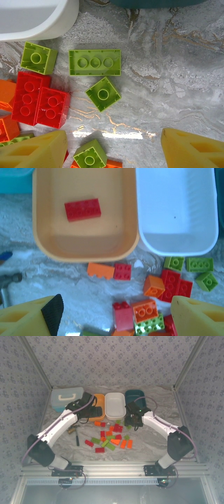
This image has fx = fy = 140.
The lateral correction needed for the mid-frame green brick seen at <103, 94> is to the left.
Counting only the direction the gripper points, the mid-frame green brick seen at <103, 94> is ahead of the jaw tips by 7.7 cm.
